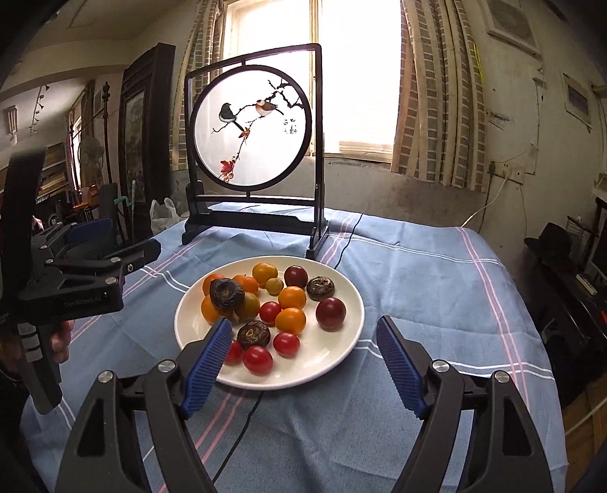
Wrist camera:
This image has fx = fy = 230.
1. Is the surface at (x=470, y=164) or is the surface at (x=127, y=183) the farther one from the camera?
The surface at (x=127, y=183)
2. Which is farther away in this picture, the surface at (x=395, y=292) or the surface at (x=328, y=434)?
The surface at (x=395, y=292)
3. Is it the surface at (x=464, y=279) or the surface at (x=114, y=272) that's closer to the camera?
The surface at (x=114, y=272)
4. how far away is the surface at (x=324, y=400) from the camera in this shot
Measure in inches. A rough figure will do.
8 in
